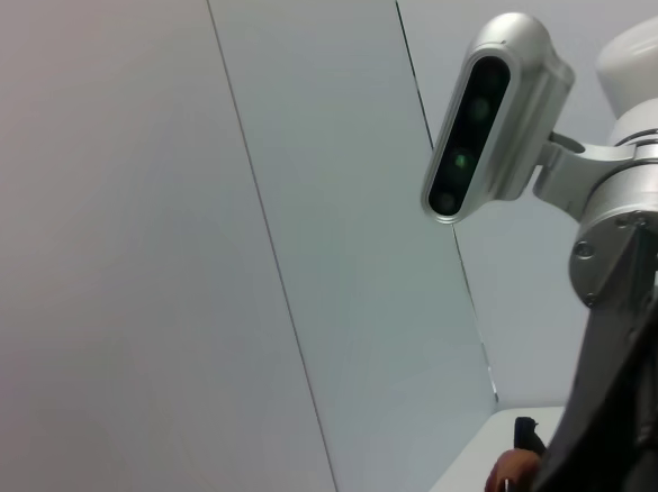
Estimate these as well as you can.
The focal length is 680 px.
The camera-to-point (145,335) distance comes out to 52cm.
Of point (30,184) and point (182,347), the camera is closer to point (30,184).
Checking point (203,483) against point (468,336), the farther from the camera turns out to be point (468,336).
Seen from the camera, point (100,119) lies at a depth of 51cm.
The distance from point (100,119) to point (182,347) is 19cm.
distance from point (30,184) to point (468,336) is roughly 66cm
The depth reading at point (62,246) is 47cm.
